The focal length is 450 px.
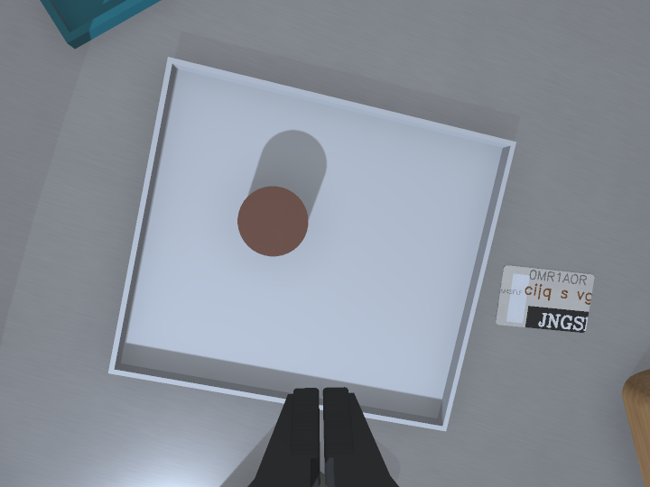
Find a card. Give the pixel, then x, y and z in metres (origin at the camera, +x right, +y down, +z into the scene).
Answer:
(544, 298), at (0.197, 0.050, 0.407)

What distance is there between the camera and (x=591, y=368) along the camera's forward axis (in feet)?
1.372

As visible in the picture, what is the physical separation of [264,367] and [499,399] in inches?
8.48

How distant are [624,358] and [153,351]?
422mm

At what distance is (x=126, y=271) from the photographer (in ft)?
1.229

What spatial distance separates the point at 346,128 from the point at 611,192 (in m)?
0.245

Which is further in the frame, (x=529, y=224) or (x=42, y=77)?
(x=529, y=224)

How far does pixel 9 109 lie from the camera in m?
0.356

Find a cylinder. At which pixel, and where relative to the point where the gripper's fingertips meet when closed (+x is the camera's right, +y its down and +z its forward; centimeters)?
(273, 221), offset (-3.8, -6.1, 21.9)

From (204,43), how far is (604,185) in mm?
364

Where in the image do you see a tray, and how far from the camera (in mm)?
(353,265), 388 mm

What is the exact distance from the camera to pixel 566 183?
401mm

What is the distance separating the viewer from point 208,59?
366 mm

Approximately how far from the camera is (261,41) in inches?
14.49

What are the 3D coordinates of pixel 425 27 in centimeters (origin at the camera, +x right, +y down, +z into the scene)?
(8.4, -18.0, 37.8)

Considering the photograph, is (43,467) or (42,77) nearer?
(42,77)

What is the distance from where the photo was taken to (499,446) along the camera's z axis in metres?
0.417

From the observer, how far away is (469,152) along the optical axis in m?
0.388

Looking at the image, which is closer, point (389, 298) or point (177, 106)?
point (177, 106)

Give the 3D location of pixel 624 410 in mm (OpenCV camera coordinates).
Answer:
(280, 157, 425)
